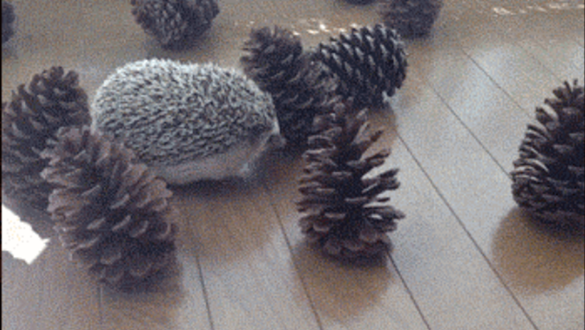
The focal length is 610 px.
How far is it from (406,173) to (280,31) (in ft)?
0.64

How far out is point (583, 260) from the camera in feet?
1.61

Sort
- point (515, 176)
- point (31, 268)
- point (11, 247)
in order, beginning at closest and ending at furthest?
1. point (11, 247)
2. point (31, 268)
3. point (515, 176)

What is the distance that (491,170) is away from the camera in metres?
0.59

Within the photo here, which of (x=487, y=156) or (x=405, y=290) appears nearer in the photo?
(x=405, y=290)

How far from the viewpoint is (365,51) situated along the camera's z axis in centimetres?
71

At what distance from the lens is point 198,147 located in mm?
573

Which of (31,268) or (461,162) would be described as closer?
(31,268)

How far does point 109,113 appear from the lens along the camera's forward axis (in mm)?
567

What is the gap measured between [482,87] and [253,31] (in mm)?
251

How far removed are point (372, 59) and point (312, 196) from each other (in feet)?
0.82

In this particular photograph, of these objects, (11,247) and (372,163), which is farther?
(372,163)

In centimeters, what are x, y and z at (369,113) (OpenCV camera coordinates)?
(9, -6, 72)

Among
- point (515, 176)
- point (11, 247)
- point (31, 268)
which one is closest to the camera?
point (11, 247)

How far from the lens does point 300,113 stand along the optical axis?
0.64 meters

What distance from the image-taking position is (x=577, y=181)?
499 millimetres

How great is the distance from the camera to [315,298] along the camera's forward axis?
48cm

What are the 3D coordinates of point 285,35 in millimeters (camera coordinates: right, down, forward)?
(-7, -136, 642)

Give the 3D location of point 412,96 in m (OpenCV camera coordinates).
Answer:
(0.14, -0.08, 0.73)

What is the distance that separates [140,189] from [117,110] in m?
0.11

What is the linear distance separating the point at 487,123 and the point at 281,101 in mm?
215

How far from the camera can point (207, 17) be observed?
0.62 meters

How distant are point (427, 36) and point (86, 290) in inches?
19.7
